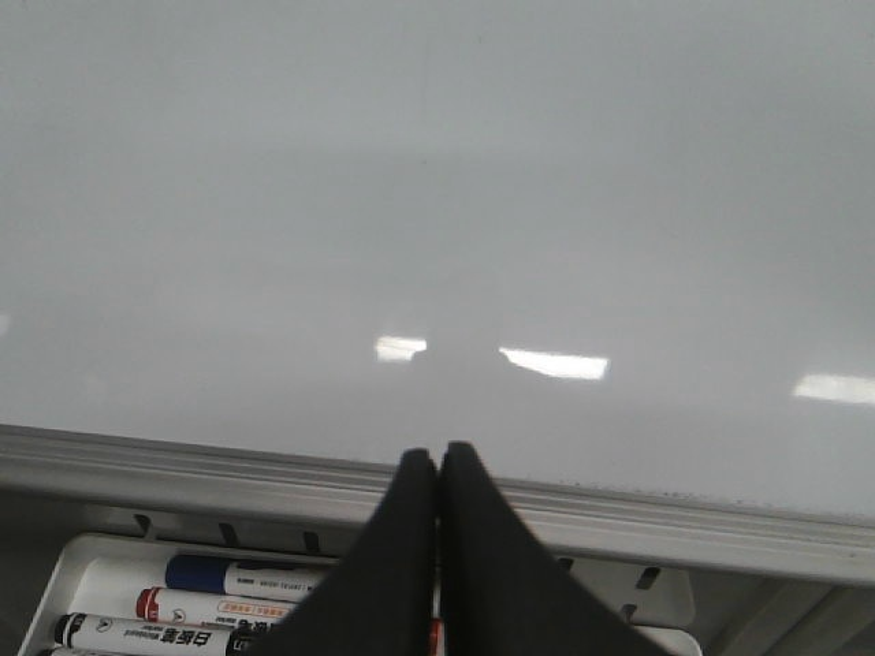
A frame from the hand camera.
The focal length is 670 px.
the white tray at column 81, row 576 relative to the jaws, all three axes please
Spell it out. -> Left eighteen centimetres / down seventeen centimetres / forward seventeen centimetres
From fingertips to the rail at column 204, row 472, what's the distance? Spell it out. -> Eleven centimetres
